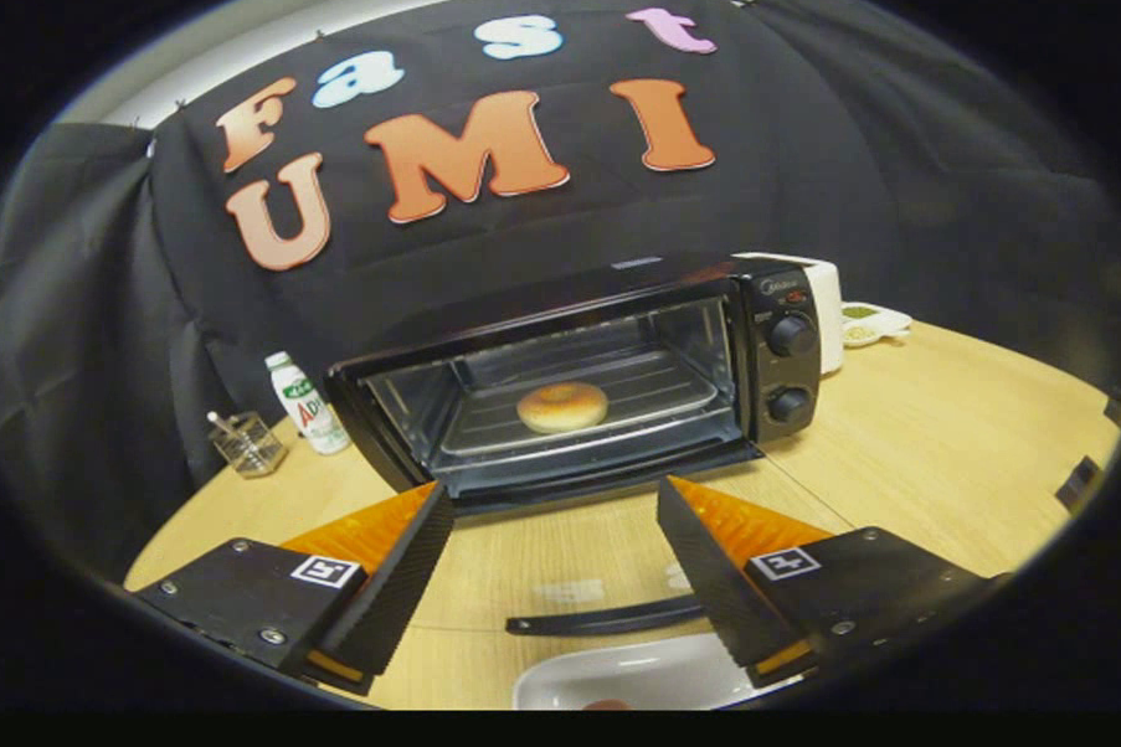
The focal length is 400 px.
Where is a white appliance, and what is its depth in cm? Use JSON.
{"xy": [828, 305], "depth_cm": 37.1}
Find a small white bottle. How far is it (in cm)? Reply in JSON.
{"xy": [307, 400], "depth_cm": 49.1}
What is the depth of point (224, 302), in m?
0.82
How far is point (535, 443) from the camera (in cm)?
31.0
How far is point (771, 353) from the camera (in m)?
0.26
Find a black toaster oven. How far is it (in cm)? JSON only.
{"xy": [605, 376], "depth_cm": 41.4}
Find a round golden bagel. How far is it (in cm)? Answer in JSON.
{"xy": [562, 406], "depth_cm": 32.3}
